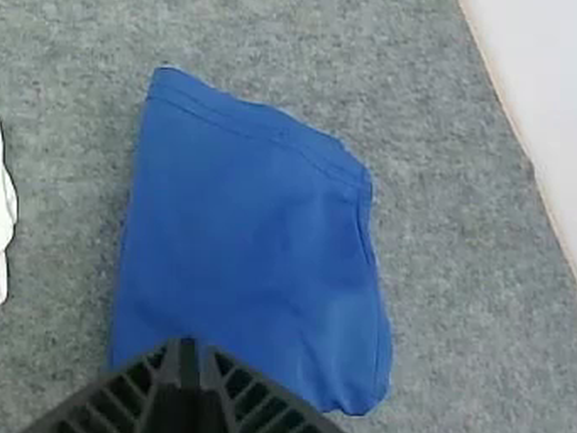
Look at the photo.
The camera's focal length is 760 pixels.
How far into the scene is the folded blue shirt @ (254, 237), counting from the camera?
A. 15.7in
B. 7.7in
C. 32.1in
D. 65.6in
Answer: A
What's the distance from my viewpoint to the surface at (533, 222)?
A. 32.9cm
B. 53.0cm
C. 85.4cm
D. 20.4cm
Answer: B
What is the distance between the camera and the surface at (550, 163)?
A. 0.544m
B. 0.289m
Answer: A
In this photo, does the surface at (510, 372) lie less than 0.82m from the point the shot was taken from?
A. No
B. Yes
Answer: B
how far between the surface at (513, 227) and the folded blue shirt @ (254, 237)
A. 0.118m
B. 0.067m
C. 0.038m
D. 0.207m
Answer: D
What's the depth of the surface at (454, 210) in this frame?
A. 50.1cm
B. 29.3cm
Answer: A
